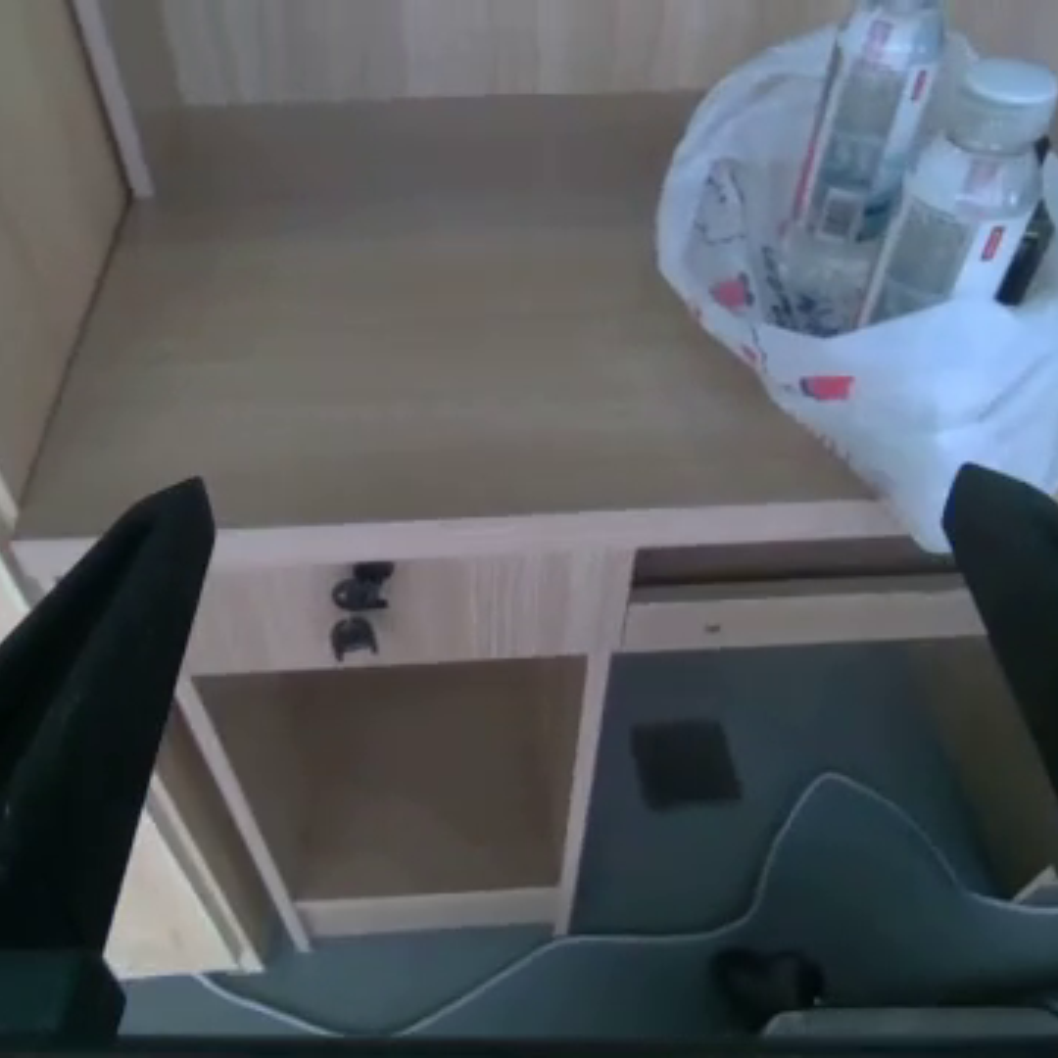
Want the bag at (944, 386) farther from the image centre? Push it from which side, right or left?
left

Looking at this photo's reflection in a mirror, which side of the picture is the bottle at (971, 189) on, right or left?
left

To push the bottle at (971, 189) off the nearer of the photo's left and right edges, which side of it do I poke, right or left?
left

